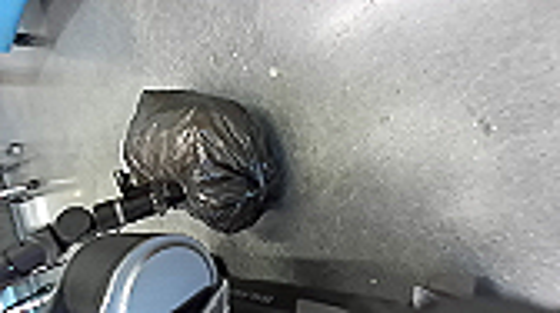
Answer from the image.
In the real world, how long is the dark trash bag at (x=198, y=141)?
29.0 cm

